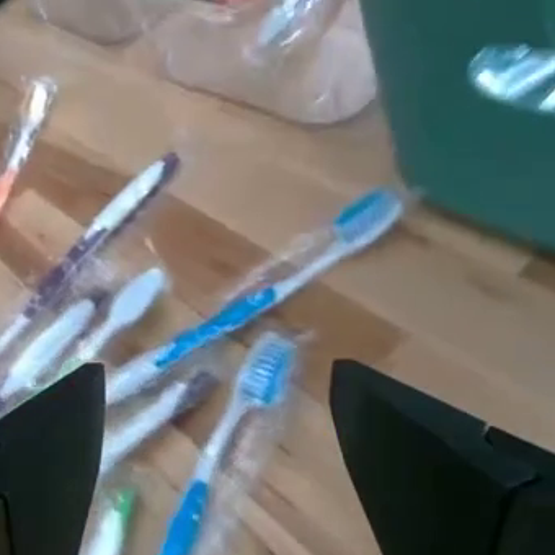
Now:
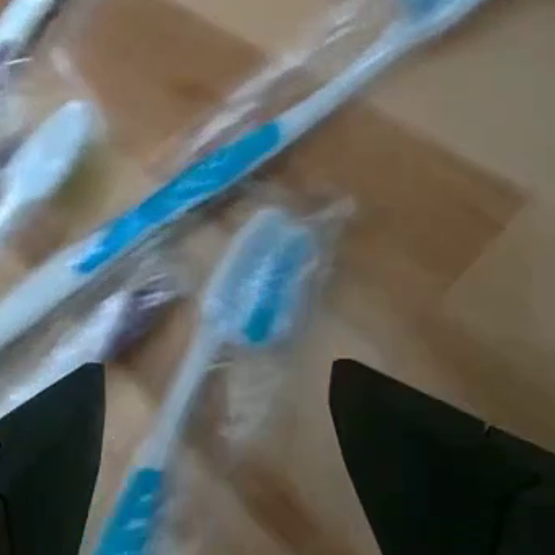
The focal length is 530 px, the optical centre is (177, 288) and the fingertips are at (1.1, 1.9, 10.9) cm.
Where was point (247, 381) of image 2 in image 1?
[259, 432]
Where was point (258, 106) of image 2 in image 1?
[263, 279]
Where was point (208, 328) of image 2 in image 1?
[237, 400]
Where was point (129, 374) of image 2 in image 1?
[184, 430]
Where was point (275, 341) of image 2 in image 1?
[275, 409]
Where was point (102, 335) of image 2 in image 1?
[167, 406]
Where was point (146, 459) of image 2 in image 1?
[197, 478]
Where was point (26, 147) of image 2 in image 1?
[122, 292]
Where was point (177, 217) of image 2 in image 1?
[217, 336]
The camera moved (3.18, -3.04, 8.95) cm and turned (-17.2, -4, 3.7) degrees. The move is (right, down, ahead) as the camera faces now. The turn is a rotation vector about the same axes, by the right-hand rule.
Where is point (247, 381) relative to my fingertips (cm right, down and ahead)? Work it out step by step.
Same point in image 1: (259, 432)
Lens distortion: small
Without the rotation = (259, 432) rotated by (17.2, 4, -3.7) degrees = (298, 264)
Disparity in y = 264 − 381 = -117 px
Pixels from centre = 264 − 288 = -24 px
Depth = (focal length × move down − pixels from centre × move ahead) ÷ disparity = (530 × (-3.04) − (-24) × 8.95) ÷ (-117) = (-1611.2 − (-214.8)) ÷ (-117) = -1396.4 ÷ (-117) = 11.9 cm
Right of the camera = (x − centre x) × depth ÷ focal length = (247 − 177) × 11.9 ÷ 530 = 1.6 cm
Down from the camera = (y − centre y) × depth ÷ focal length = (381 − 288) × 11.9 ÷ 530 = 2.1 cm
From the fingertips = (right, down, depth) − fingertips = (1.6, 2.1, 11.9) − (1.1, 1.9, 10.9) = (0.5, 0.2, 1.0) cm
Between the fingers? maybe
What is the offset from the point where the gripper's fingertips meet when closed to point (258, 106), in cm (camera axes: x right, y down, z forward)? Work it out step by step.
Same point in image 1: (263, 279)
Lens distortion: small
Without the rotation = (263, 279) rotated by (17.2, 4, -3.7) degrees = (301, 105)
Disparity in x = 301 − 258 = 43 px
Pixels from centre = 301 − 177 = 124 px
Depth = (focal length × move right − pixels from centre × move ahead) ÷ disparity = (530 × 3.18 − 124 × 8.95) ÷ 43 = (1685.4 − 1109.8) ÷ 43 = 575.6 ÷ 43 = 13.4 cm
Right of the camera = (x − centre x) × depth ÷ focal length = (258 − 177) × 13.4 ÷ 530 = 2.0 cm
Down from the camera = (y − centre y) × depth ÷ focal length = (106 − 288) × 13.4 ÷ 530 = -4.6 cm
From the fingertips = (right, down, depth) − fingertips = (2.0, -4.6, 13.4) − (1.1, 1.9, 10.9) = (0.9, -6.5, 2.5) cm
Between the fingers? no
